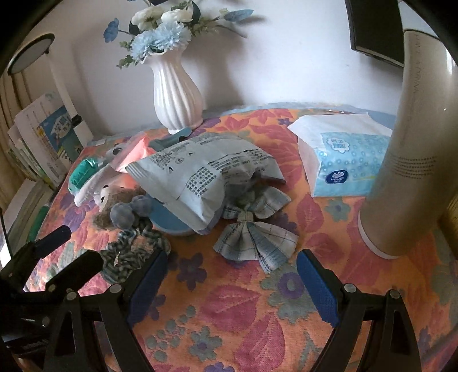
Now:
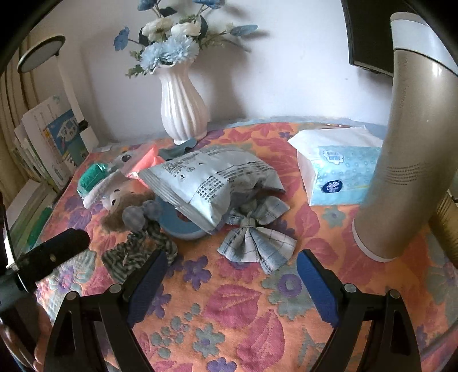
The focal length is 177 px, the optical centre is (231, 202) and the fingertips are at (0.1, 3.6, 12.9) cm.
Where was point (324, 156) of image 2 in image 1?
[328, 144]
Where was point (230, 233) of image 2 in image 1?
[226, 228]
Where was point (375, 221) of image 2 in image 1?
[383, 215]
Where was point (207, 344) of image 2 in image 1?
[204, 348]
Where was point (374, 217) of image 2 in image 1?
[381, 211]
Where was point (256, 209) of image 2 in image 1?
[254, 202]
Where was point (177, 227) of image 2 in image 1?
[168, 224]
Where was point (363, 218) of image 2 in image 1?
[369, 211]
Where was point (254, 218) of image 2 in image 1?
[252, 211]
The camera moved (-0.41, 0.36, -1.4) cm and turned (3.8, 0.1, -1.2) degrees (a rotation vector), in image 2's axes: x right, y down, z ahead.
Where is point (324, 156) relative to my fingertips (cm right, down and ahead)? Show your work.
In image 1: (328, 144)
Lens distortion: too large to triangulate
Depth ≈ 14.2 cm
Right of the camera ≈ 8.5 cm
Down from the camera ≈ -4.2 cm
Offset = (right, down, depth) − fingertips = (8.5, -4.2, 14.2) − (0.1, 3.6, 12.9) = (8.4, -7.8, 1.3) cm
Between the fingers? no
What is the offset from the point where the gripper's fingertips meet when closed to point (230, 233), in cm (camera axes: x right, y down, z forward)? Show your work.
In image 1: (226, 228)
Lens distortion: small
Corrected for the turn = (226, 228) rotated by (-3.8, -0.1, 1.2) degrees = (225, 240)
Disparity in y = 240 − 233 = 7 px, too small to triangulate
Depth ≈ 15.8 cm
Right of the camera = (x − centre x) × depth ÷ focal length = (230 − 231) × 15.8 ÷ 177 = -0.1 cm
Down from the camera = (y − centre y) × depth ÷ focal length = (233 − 202) × 15.8 ÷ 177 = 2.8 cm
Offset = (right, down, depth) − fingertips = (-0.1, 2.8, 15.8) − (0.1, 3.6, 12.9) = (-0.2, -0.8, 2.9) cm
Between the fingers? no
